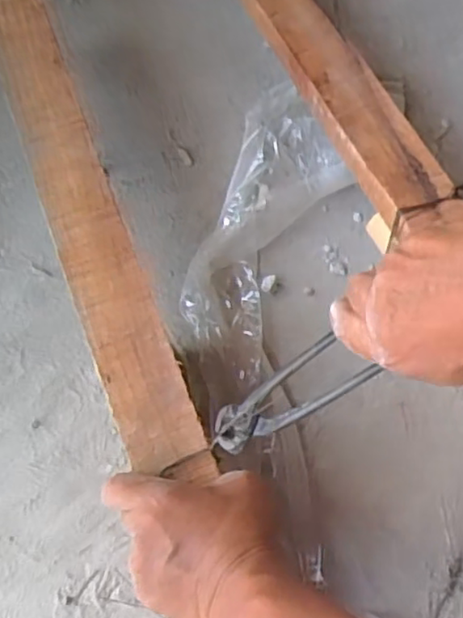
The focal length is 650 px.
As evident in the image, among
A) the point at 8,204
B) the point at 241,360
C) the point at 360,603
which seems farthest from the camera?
the point at 8,204

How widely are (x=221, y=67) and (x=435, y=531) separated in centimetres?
48.9

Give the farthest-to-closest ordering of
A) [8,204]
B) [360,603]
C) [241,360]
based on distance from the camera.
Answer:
[8,204] > [241,360] > [360,603]

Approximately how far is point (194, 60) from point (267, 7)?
4.40 inches

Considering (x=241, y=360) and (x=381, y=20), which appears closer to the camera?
(x=241, y=360)

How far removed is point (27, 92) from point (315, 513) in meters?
0.424

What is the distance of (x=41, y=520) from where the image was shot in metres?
0.540

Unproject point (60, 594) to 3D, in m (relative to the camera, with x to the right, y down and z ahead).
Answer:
(-0.135, 0.225, 0.518)

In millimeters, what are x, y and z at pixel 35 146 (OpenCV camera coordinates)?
(-158, -131, 534)

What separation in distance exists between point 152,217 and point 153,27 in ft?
0.743

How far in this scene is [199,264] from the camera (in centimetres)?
59.9

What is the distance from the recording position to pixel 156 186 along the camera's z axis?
640mm

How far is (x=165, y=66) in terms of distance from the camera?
2.235ft

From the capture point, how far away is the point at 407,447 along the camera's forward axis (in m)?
0.544

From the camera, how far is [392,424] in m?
0.548

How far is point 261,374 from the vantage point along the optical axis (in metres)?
0.571

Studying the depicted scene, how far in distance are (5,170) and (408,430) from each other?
0.451 metres

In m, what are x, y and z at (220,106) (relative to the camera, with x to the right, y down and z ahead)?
(-0.011, -0.205, 0.658)

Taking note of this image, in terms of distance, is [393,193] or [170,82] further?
[170,82]

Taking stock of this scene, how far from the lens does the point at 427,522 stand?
0.530m

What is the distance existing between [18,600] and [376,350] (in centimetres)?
36.1

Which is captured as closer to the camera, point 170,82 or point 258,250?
point 258,250

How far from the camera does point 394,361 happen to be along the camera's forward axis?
34.9 centimetres
